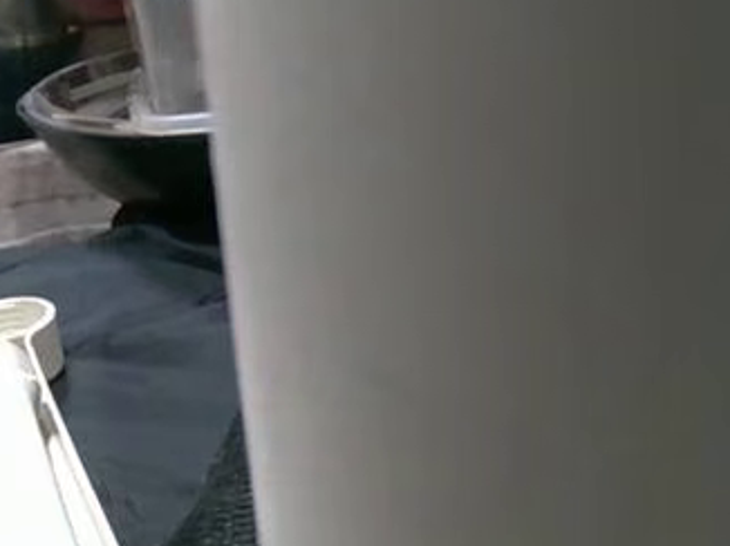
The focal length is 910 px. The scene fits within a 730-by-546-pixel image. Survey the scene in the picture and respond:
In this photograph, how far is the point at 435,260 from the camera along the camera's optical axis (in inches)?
2.10

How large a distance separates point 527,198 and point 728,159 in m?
0.01

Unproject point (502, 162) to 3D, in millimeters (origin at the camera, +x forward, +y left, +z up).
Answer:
(51, -8, 6)

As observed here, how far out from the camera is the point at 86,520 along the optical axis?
13.86 inches

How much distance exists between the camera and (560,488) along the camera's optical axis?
5.6 cm

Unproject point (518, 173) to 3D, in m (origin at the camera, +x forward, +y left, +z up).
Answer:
(0.051, -0.009, 0.006)

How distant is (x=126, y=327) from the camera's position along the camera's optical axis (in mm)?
556

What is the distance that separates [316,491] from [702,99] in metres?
0.04

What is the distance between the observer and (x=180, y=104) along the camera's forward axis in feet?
2.13

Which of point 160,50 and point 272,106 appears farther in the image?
point 160,50

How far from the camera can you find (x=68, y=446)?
392 millimetres

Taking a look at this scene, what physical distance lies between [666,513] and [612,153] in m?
0.02

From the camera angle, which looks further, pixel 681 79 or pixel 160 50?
pixel 160 50

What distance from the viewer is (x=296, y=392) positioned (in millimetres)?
61

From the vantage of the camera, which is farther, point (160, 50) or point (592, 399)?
point (160, 50)

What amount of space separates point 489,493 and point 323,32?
0.03 metres

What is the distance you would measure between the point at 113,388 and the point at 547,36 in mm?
473

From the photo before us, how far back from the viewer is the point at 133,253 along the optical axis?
0.66 meters

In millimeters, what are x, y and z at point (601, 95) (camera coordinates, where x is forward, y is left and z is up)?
(49, -13, 10)

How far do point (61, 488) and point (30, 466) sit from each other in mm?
19

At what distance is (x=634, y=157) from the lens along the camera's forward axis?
1.94 inches
